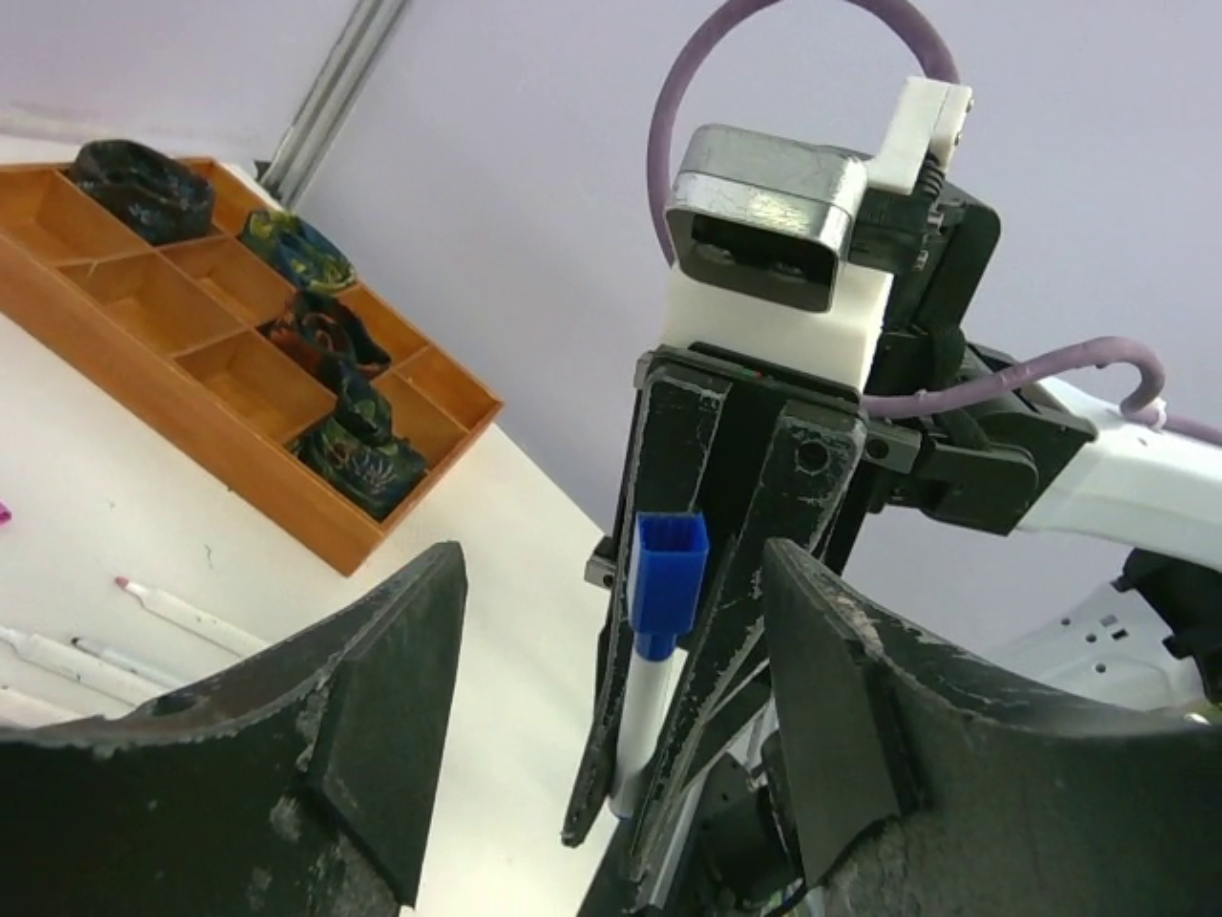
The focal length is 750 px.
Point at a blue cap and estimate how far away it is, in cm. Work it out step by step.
Location: (673, 539)
Edges: (629, 581), (699, 590)
Apparent span = sqrt((699 - 629)**2 + (590 - 581)**2) = 71 px
Physical span ~ 1.4 cm
Depth = focal length * physical span / apparent span = 750 * 1.4 / 71 = 14.8 cm
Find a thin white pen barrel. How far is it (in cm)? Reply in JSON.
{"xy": [646, 686], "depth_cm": 16.6}
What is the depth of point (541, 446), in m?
0.849
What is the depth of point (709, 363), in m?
0.205
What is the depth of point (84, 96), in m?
0.613
